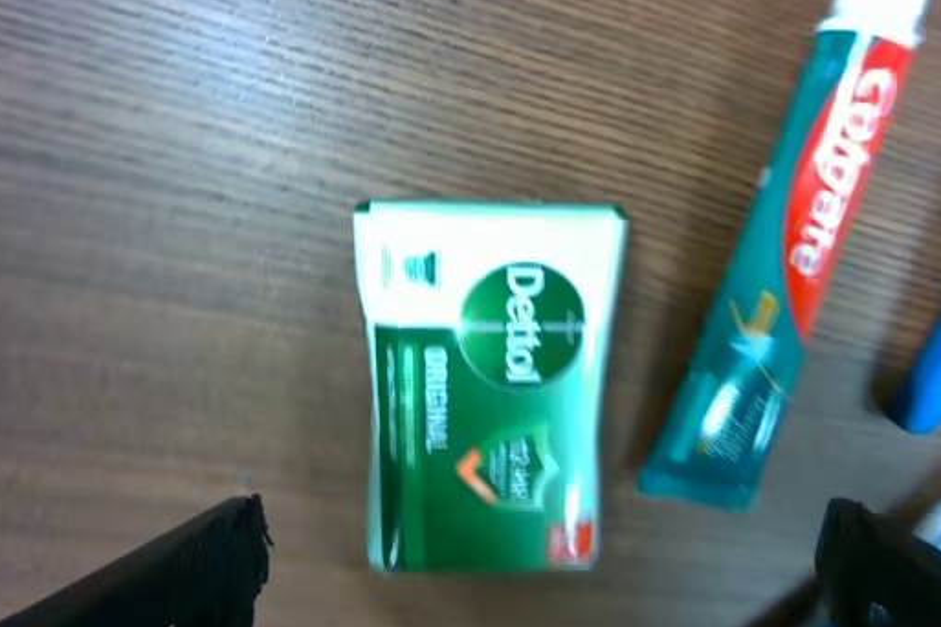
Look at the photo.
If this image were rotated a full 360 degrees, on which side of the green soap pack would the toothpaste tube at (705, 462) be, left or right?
Right
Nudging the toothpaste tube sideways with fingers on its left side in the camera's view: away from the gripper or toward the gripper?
Away from the gripper
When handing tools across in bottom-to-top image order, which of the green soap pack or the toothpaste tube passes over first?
The toothpaste tube
